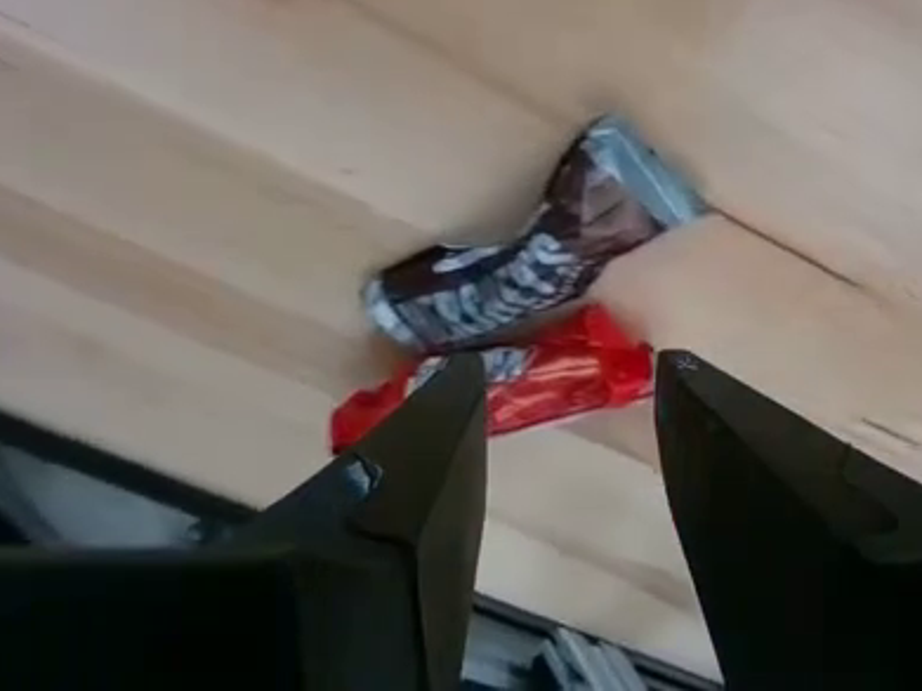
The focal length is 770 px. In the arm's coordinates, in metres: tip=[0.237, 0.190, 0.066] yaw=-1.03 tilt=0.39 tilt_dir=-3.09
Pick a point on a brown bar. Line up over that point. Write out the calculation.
Brown bar: pixel (517, 267)
Where the gripper would land: (623, 172)
Offset right in the picture ≈ -0.019 m
Offset up in the picture ≈ -0.021 m
Picture right, in the arm's axes = (cos(yaw), sin(yaw)) = (cos(-1.03), sin(-1.03)) = (0.515, -0.857)
Picture up, in the arm's axes = (-sin(yaw), cos(yaw)) = (0.857, 0.515)
Move = offset right × picture right + offset up × picture up = -0.019 × (0.515, -0.857) + (-0.021) × (0.857, 0.515) = (-0.028, 0.005) m
New position = tip + move = (0.237, 0.190) + (-0.028, 0.005) = (0.209, 0.195) m
Length of the move = √((-0.028)² + 0.005²) = 0.028 m
Lined up to begin with (within 0.02 m)? 0.028 ≥ 0.02, so no
